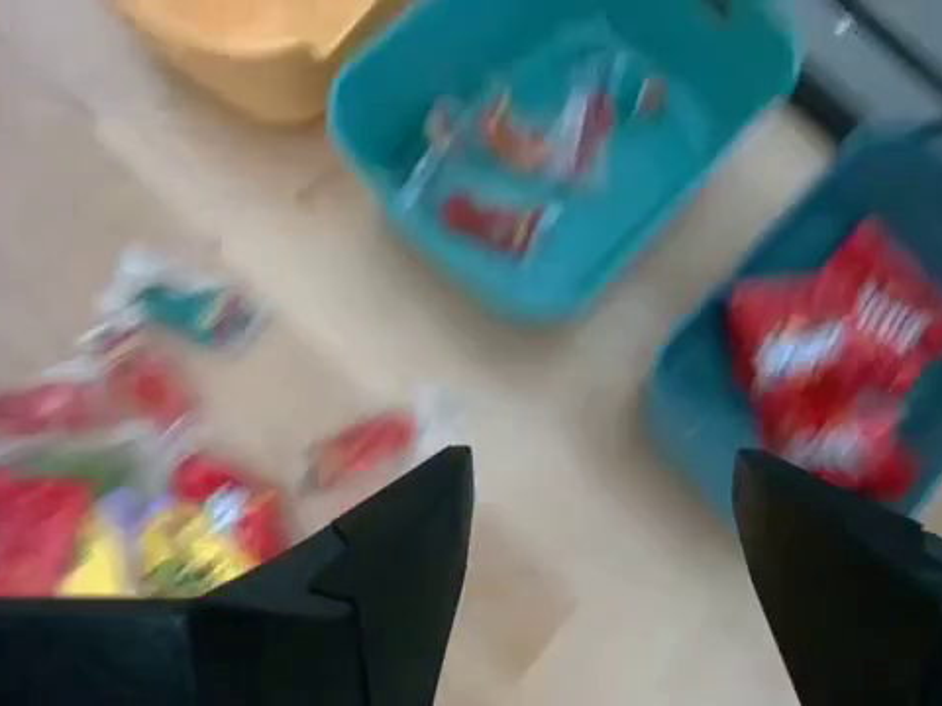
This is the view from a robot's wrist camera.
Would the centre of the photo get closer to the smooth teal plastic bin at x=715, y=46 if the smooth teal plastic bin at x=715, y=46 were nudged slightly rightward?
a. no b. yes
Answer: a. no
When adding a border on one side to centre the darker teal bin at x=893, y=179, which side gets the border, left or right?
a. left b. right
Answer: b. right
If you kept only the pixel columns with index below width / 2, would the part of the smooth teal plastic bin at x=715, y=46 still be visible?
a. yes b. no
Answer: b. no
